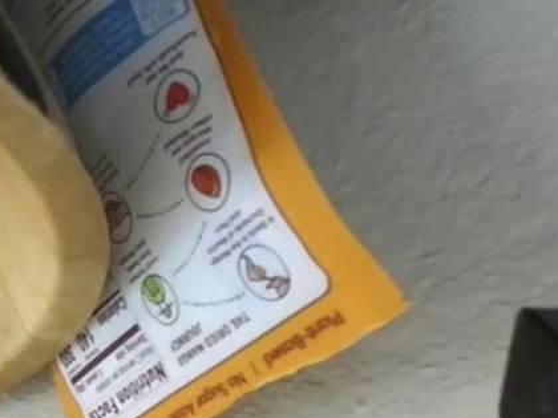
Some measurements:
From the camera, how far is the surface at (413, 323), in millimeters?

303 millimeters

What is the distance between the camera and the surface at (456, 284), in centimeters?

30.2 centimeters

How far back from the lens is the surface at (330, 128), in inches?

13.3 inches

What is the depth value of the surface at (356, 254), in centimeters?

22.7 centimeters

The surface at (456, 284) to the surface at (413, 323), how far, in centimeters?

1.6 centimeters

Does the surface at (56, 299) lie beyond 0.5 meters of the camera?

no

